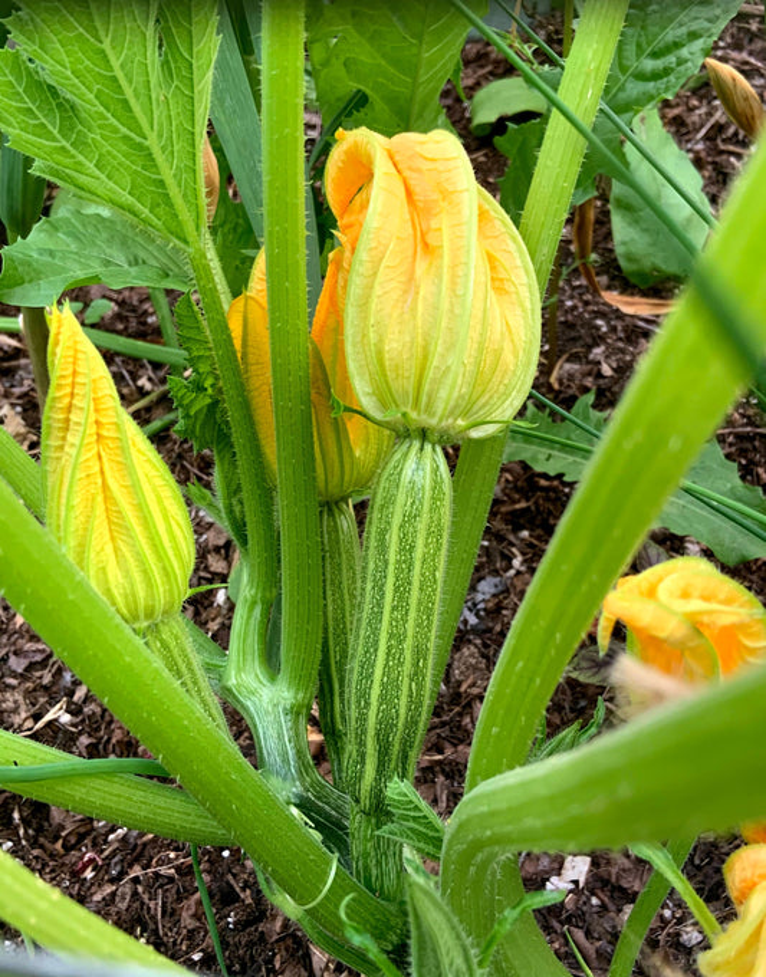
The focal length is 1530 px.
What's the depth of the green plant stem at (237,418) in this frame? No need to be exact.

50 centimeters

Camera distance of the small green zucchini at (395,634)? No need to be exact.

46 centimeters

the depth at the small yellow flower in background at (111,487)? No need to be exact.

44 centimeters

need distance the small yellow flower in background at (111,487) to the green plant stem at (237,418)
No need to be exact.

7 centimeters

